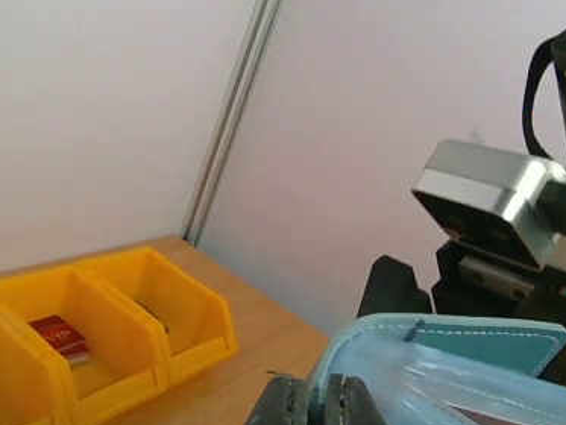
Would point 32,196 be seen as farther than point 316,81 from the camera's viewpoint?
No

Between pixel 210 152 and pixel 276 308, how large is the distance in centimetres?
28.4

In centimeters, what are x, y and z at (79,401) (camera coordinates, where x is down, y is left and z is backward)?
(17.0, 18.3, -54.5)

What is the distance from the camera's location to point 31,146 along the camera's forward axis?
71.7 cm

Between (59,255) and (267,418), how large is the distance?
82.9 centimetres

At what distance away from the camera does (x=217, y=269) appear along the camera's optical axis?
0.975 meters

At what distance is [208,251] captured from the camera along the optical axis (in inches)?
41.40

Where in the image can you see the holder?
[498, 363]

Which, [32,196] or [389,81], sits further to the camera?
[389,81]

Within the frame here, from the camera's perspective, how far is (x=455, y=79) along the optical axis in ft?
2.600

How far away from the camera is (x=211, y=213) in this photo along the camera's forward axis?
104.2 centimetres

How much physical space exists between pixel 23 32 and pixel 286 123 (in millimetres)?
418

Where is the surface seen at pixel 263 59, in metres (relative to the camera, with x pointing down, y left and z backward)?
(-0.245, 0.031, -0.949)

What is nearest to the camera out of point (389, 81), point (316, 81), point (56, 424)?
point (56, 424)

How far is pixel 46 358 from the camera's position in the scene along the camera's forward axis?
1.747 ft

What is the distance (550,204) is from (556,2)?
647 mm

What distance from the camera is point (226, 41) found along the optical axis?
2.972 feet

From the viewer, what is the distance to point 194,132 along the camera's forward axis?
3.120 ft
